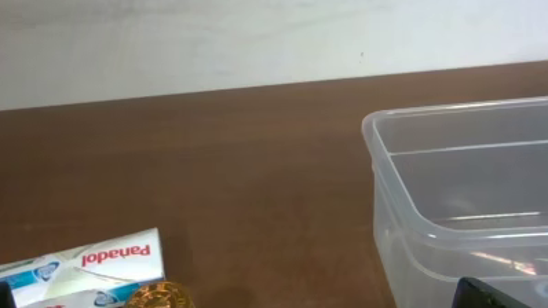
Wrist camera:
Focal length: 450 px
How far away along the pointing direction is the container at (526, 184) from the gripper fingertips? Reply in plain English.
The fingertips would come level with the container at (526, 184) after a forward move of 20.9 cm.
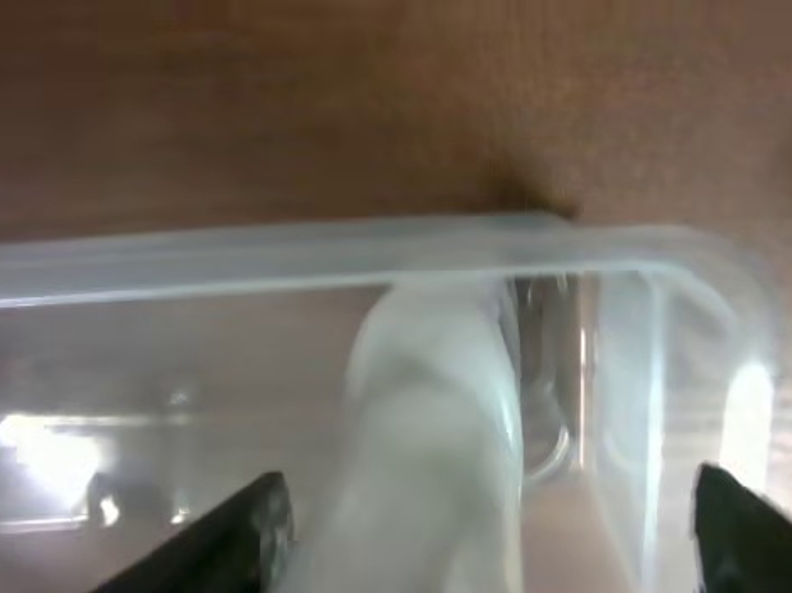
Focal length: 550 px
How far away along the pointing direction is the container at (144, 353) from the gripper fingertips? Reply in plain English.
The fingertips would come level with the container at (144, 353) after a forward move of 9.8 cm.
